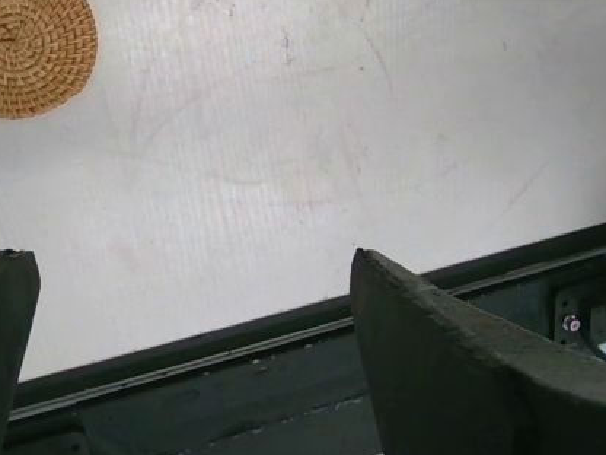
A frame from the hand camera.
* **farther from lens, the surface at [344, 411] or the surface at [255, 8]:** the surface at [344, 411]
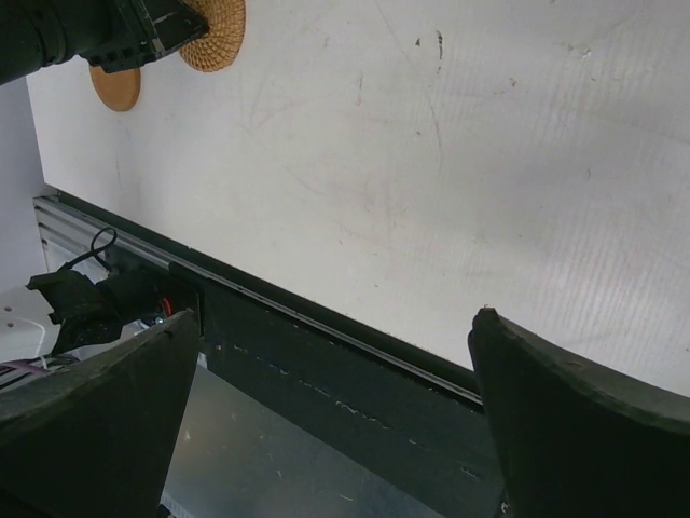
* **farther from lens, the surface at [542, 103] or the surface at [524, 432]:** the surface at [542, 103]
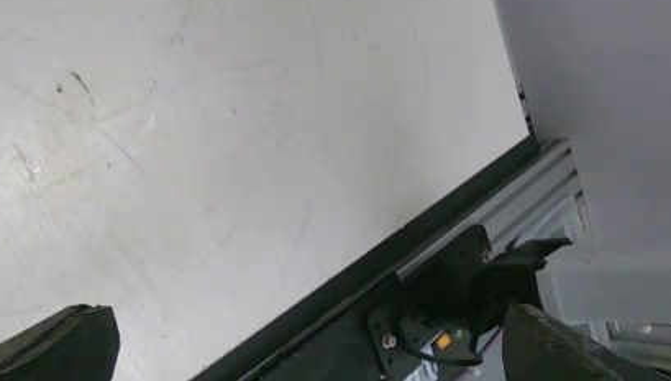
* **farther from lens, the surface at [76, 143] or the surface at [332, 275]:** the surface at [332, 275]
